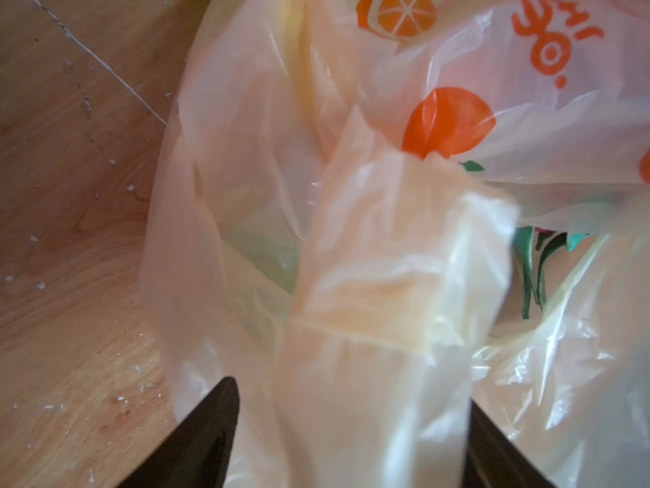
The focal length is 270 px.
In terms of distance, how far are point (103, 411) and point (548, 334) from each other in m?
0.303

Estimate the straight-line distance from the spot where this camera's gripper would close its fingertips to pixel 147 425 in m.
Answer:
0.178

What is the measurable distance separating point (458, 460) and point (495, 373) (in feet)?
0.508

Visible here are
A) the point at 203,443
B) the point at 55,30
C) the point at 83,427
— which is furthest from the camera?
the point at 83,427

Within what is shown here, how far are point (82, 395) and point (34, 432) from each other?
0.034 m

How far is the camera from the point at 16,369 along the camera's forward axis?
18.5 centimetres

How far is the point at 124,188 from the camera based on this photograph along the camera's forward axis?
7.30 inches

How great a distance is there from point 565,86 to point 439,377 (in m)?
0.094

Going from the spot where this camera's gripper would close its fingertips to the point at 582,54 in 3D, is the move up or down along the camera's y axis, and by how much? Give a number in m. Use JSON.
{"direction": "up", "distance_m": 0.103}

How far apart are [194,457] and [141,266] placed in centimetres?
15.7

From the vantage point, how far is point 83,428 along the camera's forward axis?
194mm

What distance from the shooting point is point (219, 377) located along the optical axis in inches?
5.50

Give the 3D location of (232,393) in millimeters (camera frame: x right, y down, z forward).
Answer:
(-28, 43, 87)

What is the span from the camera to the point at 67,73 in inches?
6.92

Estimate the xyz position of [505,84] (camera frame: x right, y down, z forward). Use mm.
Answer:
(62, -51, 90)

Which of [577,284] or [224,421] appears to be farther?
[577,284]

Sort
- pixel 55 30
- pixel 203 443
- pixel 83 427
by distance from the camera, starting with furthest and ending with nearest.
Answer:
pixel 83 427 > pixel 55 30 > pixel 203 443

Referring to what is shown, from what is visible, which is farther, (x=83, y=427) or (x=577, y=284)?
(x=83, y=427)

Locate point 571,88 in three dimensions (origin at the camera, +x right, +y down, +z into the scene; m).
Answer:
(0.079, -0.047, 0.083)

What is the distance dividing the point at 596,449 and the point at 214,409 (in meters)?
0.216

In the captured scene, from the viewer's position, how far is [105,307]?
0.190 metres

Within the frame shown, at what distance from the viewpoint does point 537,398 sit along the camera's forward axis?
17.6cm

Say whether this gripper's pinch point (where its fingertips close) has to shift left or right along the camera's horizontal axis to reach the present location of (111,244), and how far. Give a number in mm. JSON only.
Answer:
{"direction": "left", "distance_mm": 144}

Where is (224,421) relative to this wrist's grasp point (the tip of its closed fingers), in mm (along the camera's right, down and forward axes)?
(-32, 0, -14)

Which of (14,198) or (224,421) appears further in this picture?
(14,198)

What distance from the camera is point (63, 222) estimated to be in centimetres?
18.2

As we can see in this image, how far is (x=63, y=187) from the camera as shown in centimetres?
18.1
